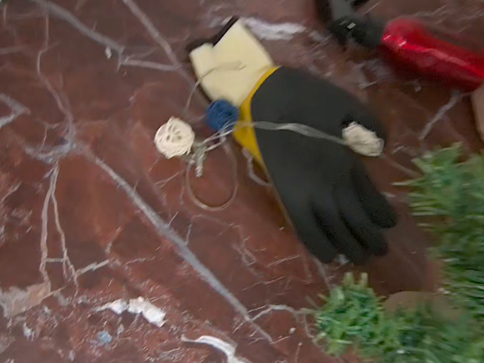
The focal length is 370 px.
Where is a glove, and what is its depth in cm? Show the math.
Position in the image: (337, 210)
Opposite edges: (236, 22), (386, 251)
Apparent span = √((386 - 236)² + (251 - 22)²) = 274 px
Physical span ≈ 24.4 cm
Depth = focal length · physical span / apparent span = 370 · 24.4 / 274 = 32.9 cm
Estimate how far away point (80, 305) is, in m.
0.293
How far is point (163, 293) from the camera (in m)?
0.309
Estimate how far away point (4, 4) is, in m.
0.324
